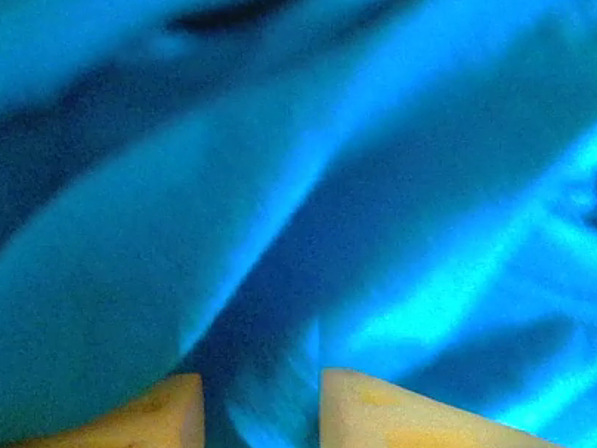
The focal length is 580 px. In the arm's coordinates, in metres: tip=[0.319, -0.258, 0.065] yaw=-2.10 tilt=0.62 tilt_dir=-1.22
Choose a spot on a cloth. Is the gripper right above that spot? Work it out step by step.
Cloth: at (254, 114)
Where the gripper would land: (262, 400)
Error right in the image ≈ -0.003 m
Error up in the image ≈ 0.046 m
Image right, in the arm's axes = (cos(yaw), sin(yaw)) = (cos(-2.10), sin(-2.10)) = (-0.505, -0.863)
Image up, in the arm's axes = (-sin(yaw), cos(yaw)) = (0.863, -0.505)
Move = error right · image right + error up · image up = -0.003 · (-0.505, -0.863) + 0.046 · (0.863, -0.505) = (0.041, -0.021) m
New position = tip + move = (0.319, -0.258) + (0.041, -0.021) = (0.360, -0.279) m
Distance to move = √(0.041² + (-0.021)²) = 0.046 m
Lined up (within 0.02 m)? 0.046 ≥ 0.02, so no
